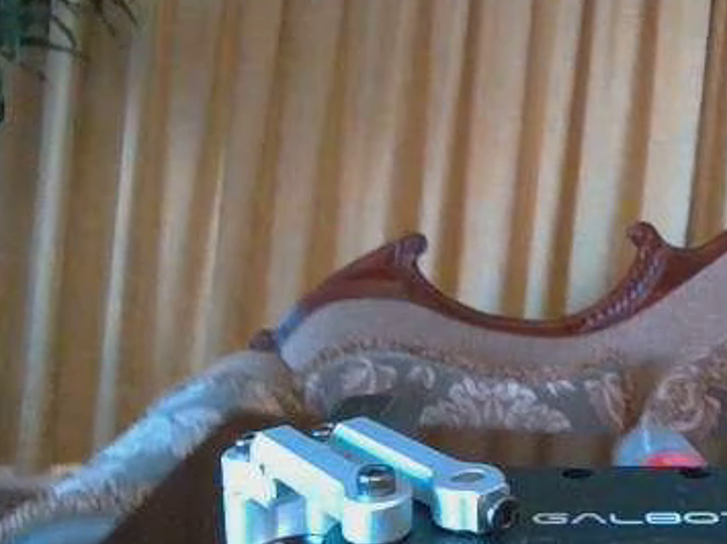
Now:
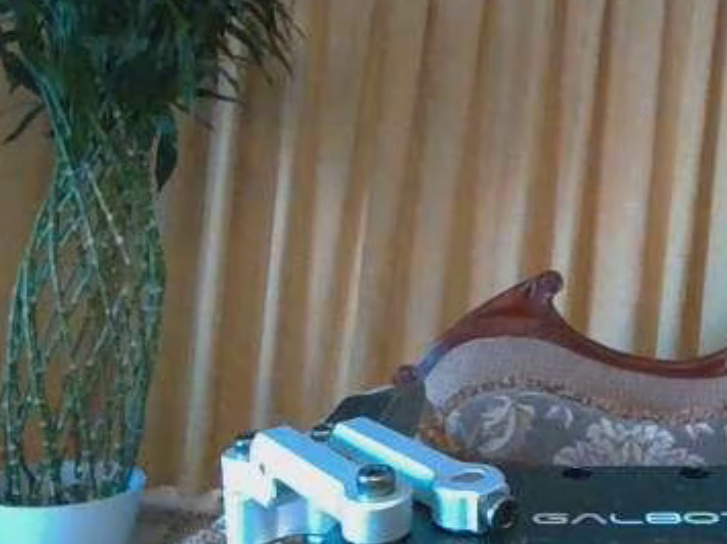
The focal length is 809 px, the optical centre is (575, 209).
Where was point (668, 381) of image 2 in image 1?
[532, 340]
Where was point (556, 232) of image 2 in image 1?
[423, 193]
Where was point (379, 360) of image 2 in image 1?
[239, 325]
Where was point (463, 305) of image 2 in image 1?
[327, 268]
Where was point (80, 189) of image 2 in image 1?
out of view
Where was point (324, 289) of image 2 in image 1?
[178, 253]
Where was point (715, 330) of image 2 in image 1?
[581, 290]
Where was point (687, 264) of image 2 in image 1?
[555, 227]
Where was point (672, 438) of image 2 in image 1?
[534, 395]
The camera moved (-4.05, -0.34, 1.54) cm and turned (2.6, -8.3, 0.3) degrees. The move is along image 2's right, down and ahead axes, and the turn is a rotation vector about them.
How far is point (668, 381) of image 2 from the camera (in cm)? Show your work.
Match in image 1: (532, 340)
Lens distortion: small
With the camera's turn undone = (532, 340) rotated by (-2.6, 8.3, -0.3) degrees = (650, 378)
Disparity in x = 650 - 668 = -18 px
Pixels from centre = 650 - 575 = 75 px
Depth = (focal length × move right - pixels from centre × move ahead) / disparity = (809 × (-4.05) - 75 × 1.54) / (-18) = (-3276.45 - 115.5) / (-18) = -3391.95 / (-18) = 188.4 cm
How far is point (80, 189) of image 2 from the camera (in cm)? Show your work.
Match in image 1: out of view, so can't triangulate
Depth by eye ≈ 173.5 cm
